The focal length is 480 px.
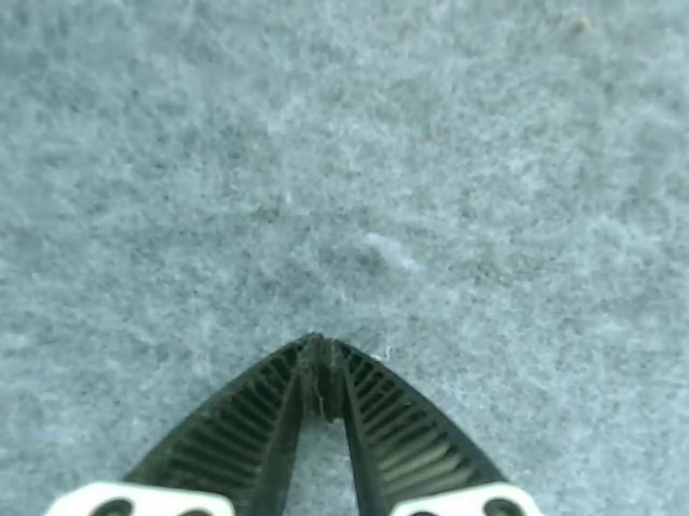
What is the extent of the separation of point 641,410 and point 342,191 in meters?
0.095

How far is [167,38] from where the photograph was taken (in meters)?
0.114

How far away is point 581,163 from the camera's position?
123 millimetres

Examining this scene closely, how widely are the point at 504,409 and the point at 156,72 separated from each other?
118 mm

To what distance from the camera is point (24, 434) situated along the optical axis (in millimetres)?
115

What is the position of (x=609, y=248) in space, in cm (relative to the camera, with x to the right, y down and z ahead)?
(6.4, -0.2, 12.4)

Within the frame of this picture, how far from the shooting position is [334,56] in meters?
0.118

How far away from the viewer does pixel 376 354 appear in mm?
121

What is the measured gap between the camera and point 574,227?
12.3 cm

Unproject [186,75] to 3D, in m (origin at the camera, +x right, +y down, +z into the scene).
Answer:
(-0.040, -0.043, 0.115)

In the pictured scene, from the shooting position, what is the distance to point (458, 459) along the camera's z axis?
83 millimetres

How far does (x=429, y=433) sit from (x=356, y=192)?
5.8cm

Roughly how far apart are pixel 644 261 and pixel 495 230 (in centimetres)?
3.9

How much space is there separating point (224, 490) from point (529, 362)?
0.263ft

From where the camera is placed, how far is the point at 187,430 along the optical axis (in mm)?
87

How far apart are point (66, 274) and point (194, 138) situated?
44 millimetres

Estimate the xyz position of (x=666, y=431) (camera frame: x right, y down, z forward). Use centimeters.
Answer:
(8.1, 4.5, 12.7)

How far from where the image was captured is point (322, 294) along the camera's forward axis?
0.391ft
